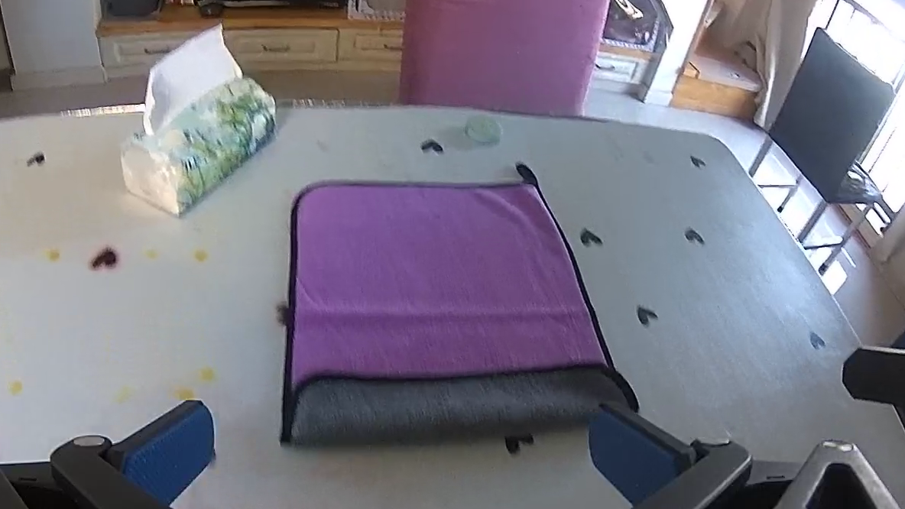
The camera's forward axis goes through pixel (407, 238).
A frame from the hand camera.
What are the coordinates, in cm, of the small pale disc in a camera-centered frame with axes x forward, y left, z up?
Answer:
(71.3, -10.8, 18.1)
Where in 3D space is the tissue pack, relative to the camera? Use the camera axes x forward, y left, z up and give the answer in cm.
Answer:
(54.2, 20.1, 12.9)
